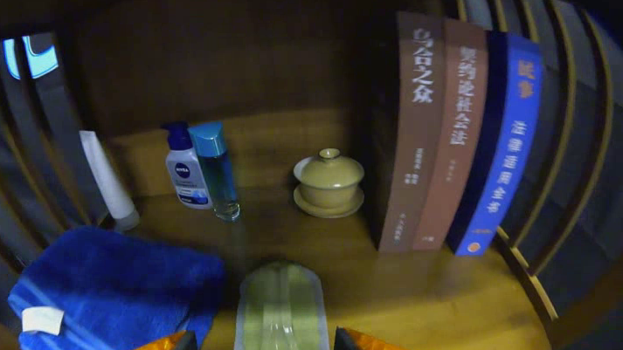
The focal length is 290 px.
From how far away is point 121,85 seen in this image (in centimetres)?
31.3

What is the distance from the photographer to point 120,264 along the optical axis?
194mm

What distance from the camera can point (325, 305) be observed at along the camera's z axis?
232mm

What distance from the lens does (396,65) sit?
0.20m

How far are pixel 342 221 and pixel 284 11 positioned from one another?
0.30 meters

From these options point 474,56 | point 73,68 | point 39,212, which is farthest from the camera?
point 73,68

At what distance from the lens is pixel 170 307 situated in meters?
0.17

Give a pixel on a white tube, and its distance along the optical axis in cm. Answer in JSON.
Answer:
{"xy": [108, 181], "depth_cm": 29.6}

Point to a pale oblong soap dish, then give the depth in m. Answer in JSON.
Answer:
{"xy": [281, 326], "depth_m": 0.162}

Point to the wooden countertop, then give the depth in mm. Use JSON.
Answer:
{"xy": [443, 307], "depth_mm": 220}

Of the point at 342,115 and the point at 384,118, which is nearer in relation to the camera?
the point at 384,118

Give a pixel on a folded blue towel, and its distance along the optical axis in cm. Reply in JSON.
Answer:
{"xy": [111, 294], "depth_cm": 16.6}

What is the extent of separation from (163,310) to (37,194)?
0.23 m

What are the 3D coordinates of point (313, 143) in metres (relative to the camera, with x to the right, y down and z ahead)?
(0.003, -0.050, 0.393)

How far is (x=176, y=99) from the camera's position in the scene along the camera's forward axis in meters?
0.34

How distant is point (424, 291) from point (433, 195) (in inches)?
4.17

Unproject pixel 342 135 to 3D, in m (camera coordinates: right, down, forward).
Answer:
(0.044, -0.063, 0.390)

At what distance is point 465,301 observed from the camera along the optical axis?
0.22 m

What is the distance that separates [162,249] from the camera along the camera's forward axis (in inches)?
8.62

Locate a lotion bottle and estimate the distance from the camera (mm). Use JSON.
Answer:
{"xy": [186, 169], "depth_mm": 333}

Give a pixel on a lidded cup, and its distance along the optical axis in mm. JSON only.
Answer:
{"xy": [328, 182], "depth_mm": 314}

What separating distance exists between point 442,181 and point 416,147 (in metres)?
0.05
